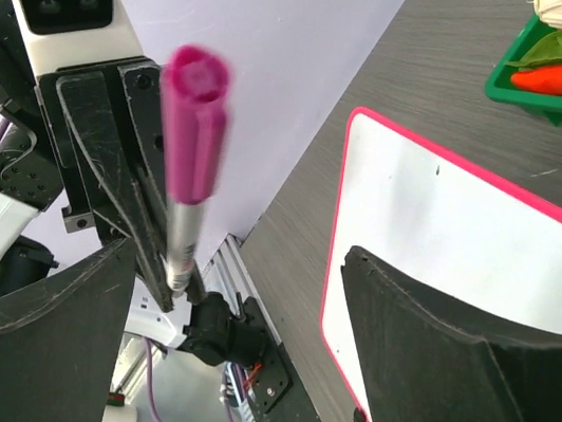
Using column numbers that increase to the right, is the column of the purple marker at column 195, row 77 the bigger number compared with the orange carrot at column 555, row 79?
No.
If the purple marker at column 195, row 77 should be pushed toward the orange carrot at column 555, row 79, do the fingers go on its left or right side in the camera image?
Left.
